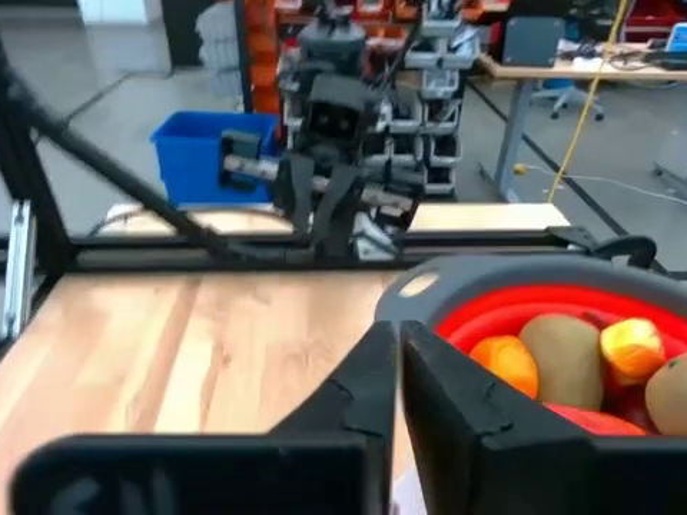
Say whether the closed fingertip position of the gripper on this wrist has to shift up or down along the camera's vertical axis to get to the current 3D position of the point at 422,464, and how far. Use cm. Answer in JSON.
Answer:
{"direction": "down", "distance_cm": 1.9}

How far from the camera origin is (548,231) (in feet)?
2.221

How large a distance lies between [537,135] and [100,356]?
357.8 cm

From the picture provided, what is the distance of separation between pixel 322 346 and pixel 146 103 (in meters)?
3.695

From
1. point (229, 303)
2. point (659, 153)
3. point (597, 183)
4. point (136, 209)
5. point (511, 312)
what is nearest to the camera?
point (511, 312)

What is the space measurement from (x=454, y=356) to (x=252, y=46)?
8.241 ft

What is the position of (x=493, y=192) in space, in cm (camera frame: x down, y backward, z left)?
(-36.8, -259.4, -84.7)

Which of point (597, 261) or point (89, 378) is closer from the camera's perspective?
point (597, 261)

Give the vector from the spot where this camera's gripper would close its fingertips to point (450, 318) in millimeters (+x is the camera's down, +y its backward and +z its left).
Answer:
(15, -146, -47)

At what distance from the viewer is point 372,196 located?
1.386 ft

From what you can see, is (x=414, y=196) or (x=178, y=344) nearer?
(x=414, y=196)

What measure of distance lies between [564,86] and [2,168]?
14.525 feet

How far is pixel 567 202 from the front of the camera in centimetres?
260.5

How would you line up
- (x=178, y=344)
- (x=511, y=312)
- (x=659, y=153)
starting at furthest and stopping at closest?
(x=659, y=153) > (x=178, y=344) > (x=511, y=312)

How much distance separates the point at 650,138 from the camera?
3.477m

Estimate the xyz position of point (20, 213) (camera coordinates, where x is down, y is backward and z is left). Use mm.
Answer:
(-51, -536, 374)

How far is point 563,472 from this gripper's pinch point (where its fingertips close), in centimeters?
7.1

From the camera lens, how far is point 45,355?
0.493 metres

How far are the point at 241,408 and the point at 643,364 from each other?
343 mm

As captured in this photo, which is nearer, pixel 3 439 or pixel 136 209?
pixel 3 439

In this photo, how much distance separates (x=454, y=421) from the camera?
66 mm

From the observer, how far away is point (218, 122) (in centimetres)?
233.8

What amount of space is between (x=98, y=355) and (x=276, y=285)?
8.54 inches

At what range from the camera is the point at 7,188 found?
0.529m

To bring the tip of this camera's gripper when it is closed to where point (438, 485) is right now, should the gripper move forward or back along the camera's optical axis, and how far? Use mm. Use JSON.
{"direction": "back", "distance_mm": 34}

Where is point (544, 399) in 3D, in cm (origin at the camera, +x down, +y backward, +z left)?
(7.5, -23.9, -10.5)

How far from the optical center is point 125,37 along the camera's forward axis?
4958 mm
